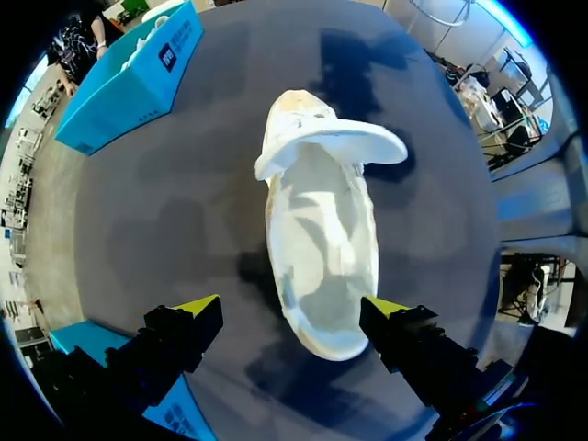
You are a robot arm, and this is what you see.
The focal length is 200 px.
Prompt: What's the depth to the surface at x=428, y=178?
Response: 242 millimetres.

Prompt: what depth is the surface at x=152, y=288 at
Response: 227 millimetres.

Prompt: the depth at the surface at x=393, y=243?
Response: 232 millimetres.

